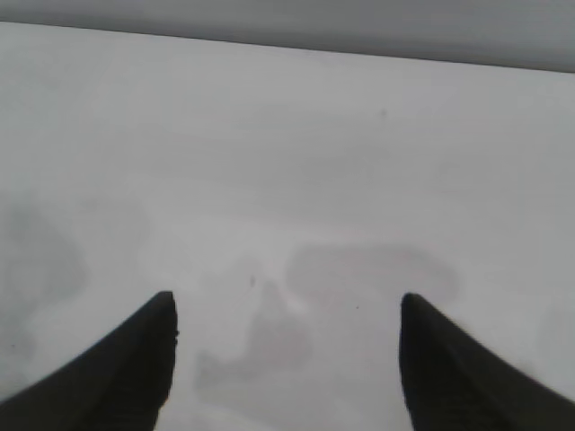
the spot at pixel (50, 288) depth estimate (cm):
26.2
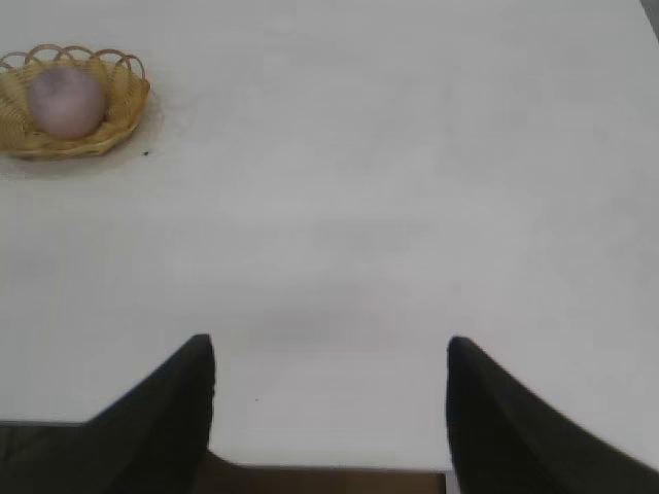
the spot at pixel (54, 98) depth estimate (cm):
39.1
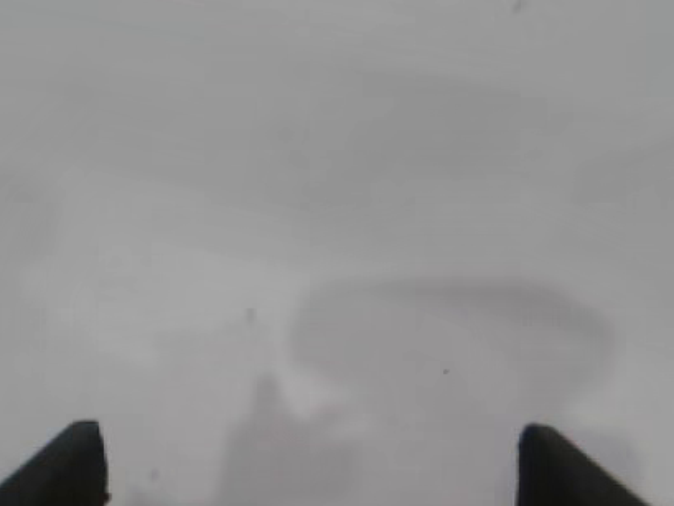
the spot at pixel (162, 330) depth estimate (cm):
23.9
